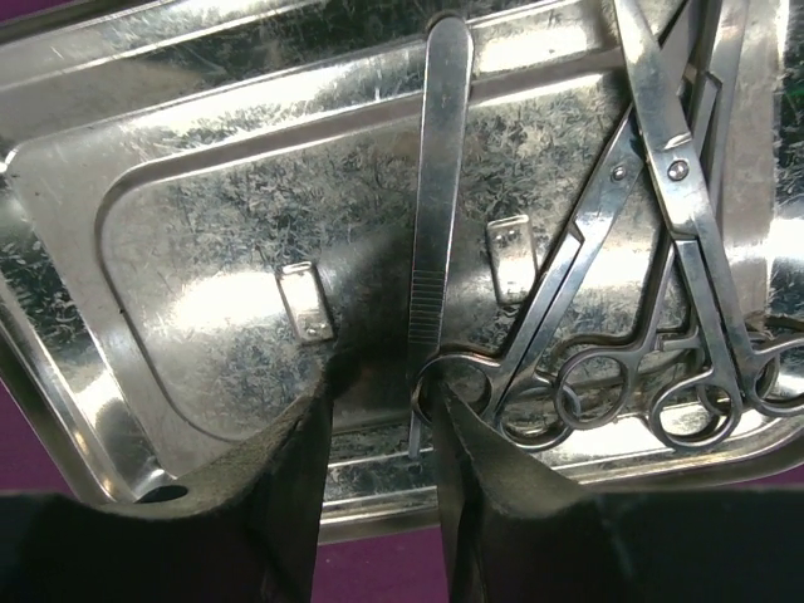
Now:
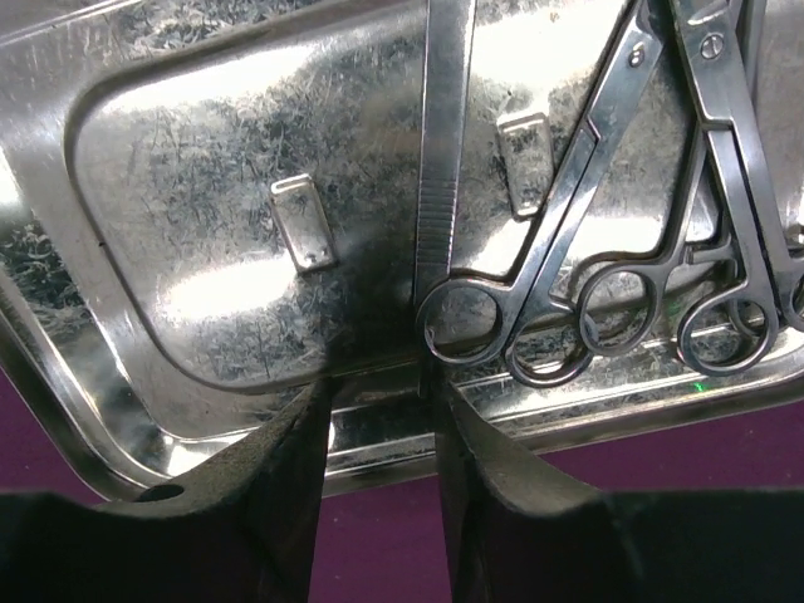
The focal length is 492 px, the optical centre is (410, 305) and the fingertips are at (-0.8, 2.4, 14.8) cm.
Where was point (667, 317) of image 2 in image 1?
[641, 393]
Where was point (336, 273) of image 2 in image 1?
[334, 346]
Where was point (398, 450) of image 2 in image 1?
[387, 503]
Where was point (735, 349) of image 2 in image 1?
[704, 426]
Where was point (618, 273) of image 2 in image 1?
[594, 357]
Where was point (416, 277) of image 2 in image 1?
[408, 353]
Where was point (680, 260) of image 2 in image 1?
[651, 347]
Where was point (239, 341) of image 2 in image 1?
[243, 400]
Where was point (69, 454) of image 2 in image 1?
[71, 475]
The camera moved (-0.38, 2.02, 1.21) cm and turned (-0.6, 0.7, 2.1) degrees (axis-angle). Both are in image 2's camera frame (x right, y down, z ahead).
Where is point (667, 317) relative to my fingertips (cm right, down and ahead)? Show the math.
In image 1: (641, 393)
Lens distortion: small
Corrected for the turn = (641, 393) rotated by (0.6, -0.7, -2.1) degrees = (636, 379)
Disparity in y = 379 - 317 = 62 px
Pixels from centre = 379 - 305 = 74 px
Depth = (focal length · move down - pixels from centre · move ahead) / disparity = (492 · 2.02 - 74 · 1.21) / 62 = (993.84 - 89.54) / 62 = 904.3 / 62 = 14.6 cm
Right of the camera = (x - centre x) · depth / focal length = (667 - 410) · 14.6 / 492 = 7.6 cm
Down from the camera = (y - centre y) · depth / focal length = (317 - 305) · 14.6 / 492 = 0.4 cm
Offset = (right, down, depth) - fingertips = (7.6, 0.4, 14.6) - (-0.8, 2.4, 14.8) = (8.4, -2.0, -0.2) cm
If I closed now, would that point be between the fingertips? no
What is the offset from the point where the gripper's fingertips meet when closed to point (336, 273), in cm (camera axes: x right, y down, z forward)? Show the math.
In image 1: (334, 346)
Lens distortion: small
Corrected for the turn = (334, 346) rotated by (0.6, -0.7, -2.1) degrees = (329, 344)
Disparity in y = 344 - 273 = 71 px
Pixels from centre = 344 - 305 = 39 px
Depth = (focal length · move down - pixels from centre · move ahead) / disparity = (492 · 2.02 - 39 · 1.21) / 71 = (993.84 - 47.19) / 71 = 946.65 / 71 = 13.3 cm
Right of the camera = (x - centre x) · depth / focal length = (336 - 410) · 13.3 / 492 = -2.0 cm
Down from the camera = (y - centre y) · depth / focal length = (273 - 305) · 13.3 / 492 = -0.9 cm
Offset = (right, down, depth) - fingertips = (-2.0, -0.9, 13.3) - (-0.8, 2.4, 14.8) = (-1.2, -3.3, -1.5) cm
If I closed now, would that point be between the fingertips? no
